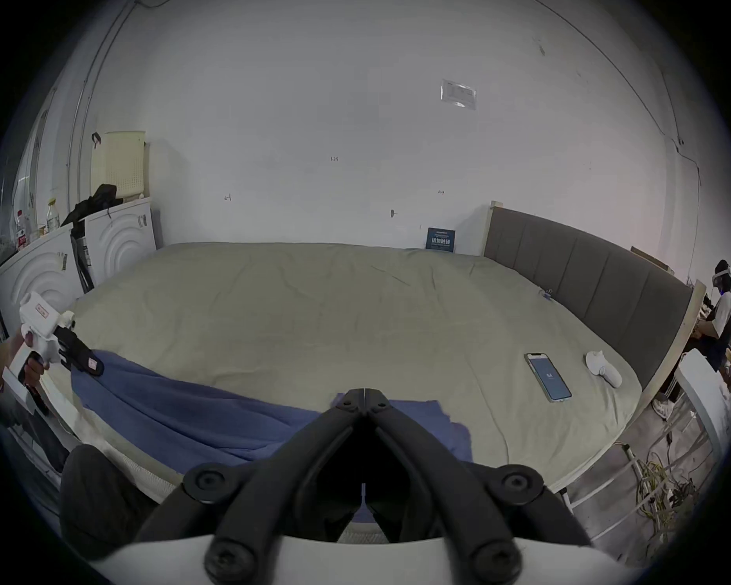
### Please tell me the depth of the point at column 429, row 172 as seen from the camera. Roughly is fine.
108 centimetres

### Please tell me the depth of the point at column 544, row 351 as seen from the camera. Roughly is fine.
42 centimetres

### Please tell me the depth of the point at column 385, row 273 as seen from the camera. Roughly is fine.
79 centimetres

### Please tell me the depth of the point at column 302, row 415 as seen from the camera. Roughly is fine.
28 centimetres

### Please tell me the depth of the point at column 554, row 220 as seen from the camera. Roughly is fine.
119 centimetres

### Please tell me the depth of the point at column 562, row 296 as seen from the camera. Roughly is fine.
59 centimetres

